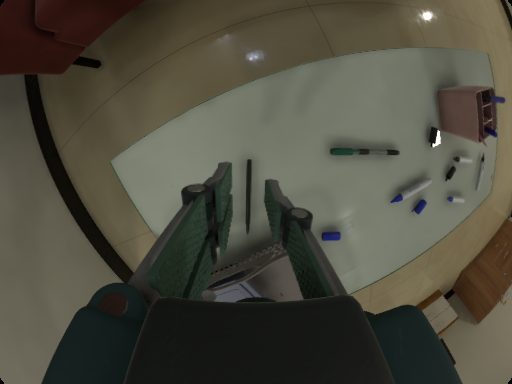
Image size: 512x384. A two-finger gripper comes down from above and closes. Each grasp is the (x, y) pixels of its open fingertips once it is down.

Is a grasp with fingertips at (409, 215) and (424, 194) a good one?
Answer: Yes

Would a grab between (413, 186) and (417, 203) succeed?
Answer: No

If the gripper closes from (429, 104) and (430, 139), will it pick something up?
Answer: No

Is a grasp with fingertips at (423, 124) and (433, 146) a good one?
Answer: Yes

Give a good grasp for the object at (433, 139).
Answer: [[428, 116], [430, 151]]

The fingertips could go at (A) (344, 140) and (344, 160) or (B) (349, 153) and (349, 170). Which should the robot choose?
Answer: A

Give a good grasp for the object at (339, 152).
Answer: [[364, 160], [366, 141]]

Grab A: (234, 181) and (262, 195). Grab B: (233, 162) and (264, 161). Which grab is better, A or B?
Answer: A

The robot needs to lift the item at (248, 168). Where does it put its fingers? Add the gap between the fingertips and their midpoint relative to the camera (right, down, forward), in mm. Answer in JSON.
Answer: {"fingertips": [[239, 197], [257, 197]], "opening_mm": 29, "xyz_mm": [-12, 9, 295]}

